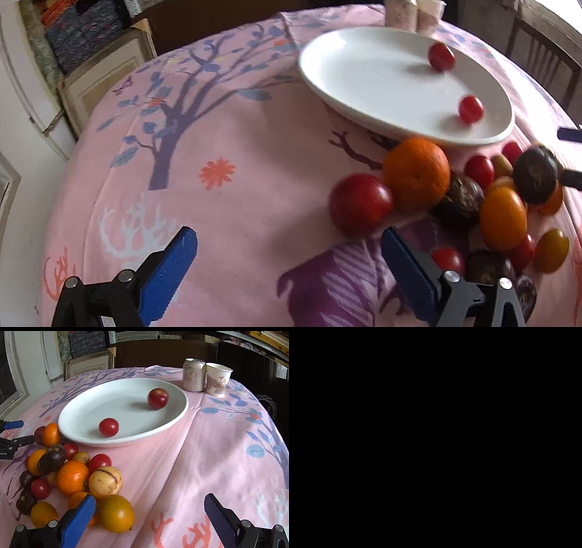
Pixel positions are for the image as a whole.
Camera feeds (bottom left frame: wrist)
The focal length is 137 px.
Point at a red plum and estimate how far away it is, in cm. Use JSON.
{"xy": [157, 398], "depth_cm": 24.0}
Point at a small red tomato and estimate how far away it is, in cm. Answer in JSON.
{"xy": [108, 426], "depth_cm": 19.5}
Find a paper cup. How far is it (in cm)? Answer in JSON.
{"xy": [218, 379], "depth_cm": 27.2}
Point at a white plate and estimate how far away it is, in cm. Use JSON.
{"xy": [83, 412], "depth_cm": 27.1}
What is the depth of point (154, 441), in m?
0.210
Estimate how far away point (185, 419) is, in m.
0.244
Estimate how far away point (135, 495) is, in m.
0.151
